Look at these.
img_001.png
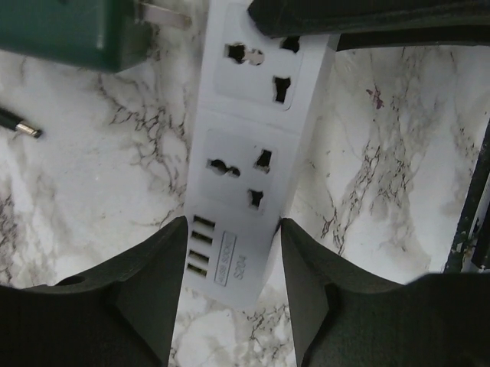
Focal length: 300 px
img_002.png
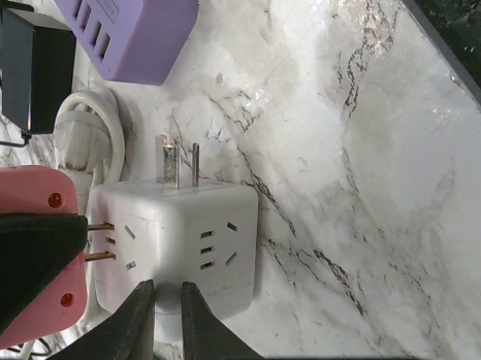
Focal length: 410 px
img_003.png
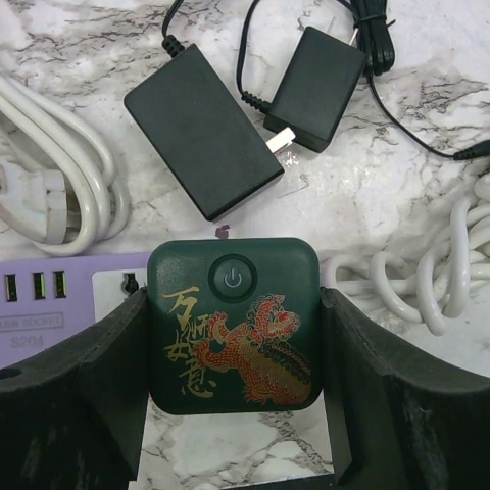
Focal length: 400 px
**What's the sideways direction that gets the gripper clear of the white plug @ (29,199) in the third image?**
Right

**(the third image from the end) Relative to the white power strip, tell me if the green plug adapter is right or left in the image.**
Left

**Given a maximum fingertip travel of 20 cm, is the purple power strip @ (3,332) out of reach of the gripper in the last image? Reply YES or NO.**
NO

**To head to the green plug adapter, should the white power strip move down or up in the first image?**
Up

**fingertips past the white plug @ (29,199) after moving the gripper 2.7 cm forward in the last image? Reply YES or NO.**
NO

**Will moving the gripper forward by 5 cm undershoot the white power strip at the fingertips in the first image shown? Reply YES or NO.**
NO

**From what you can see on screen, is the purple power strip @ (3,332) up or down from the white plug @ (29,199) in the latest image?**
Down

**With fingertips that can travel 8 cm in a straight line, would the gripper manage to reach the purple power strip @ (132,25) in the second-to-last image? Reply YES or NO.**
NO

